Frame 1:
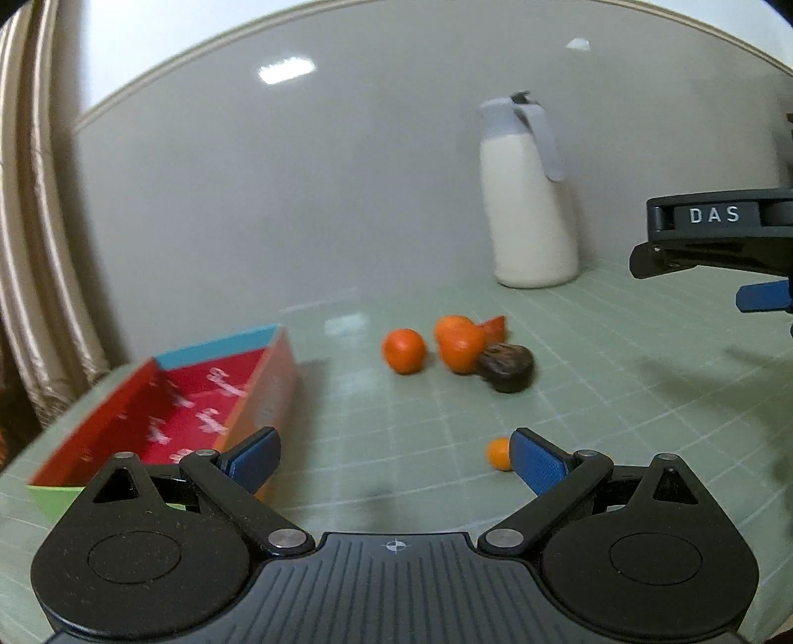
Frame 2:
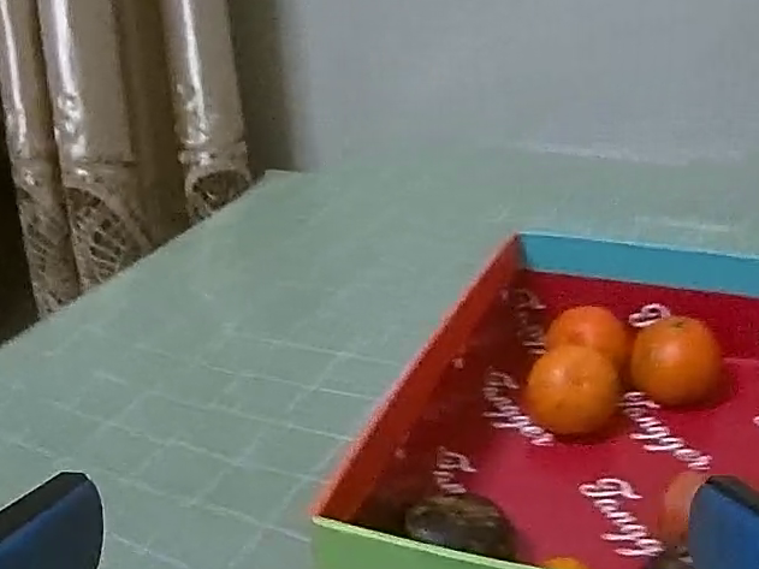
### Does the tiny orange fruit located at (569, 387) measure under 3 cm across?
no

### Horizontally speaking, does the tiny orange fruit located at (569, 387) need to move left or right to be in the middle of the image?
left

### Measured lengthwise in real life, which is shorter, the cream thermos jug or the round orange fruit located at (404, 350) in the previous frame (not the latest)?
round orange fruit

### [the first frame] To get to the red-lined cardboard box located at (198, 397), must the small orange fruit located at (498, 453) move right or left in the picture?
left

